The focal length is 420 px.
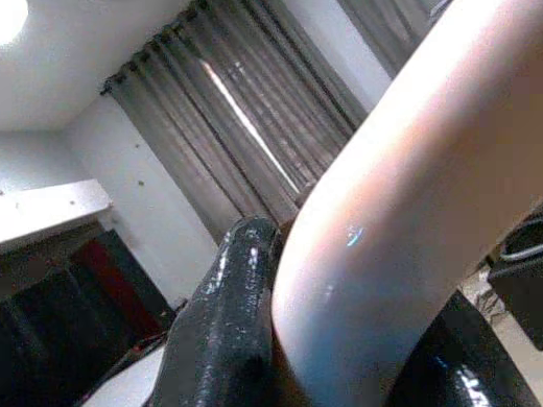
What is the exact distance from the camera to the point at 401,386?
0.202 feet

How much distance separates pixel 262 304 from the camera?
0.215 ft

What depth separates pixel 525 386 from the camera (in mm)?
58

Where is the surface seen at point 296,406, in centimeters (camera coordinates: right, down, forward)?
(0.3, 2.8, 6.0)

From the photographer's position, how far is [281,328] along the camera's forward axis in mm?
62

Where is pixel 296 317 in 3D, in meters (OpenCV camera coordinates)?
(0.003, 0.016, 0.060)

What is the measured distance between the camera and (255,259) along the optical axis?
0.072 meters

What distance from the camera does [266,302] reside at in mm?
66

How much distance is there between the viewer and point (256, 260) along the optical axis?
72 mm

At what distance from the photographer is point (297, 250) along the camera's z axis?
0.061 meters

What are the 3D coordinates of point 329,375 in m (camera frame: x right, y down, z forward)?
(0.008, 0.024, 0.059)

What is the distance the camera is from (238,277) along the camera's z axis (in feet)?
0.225
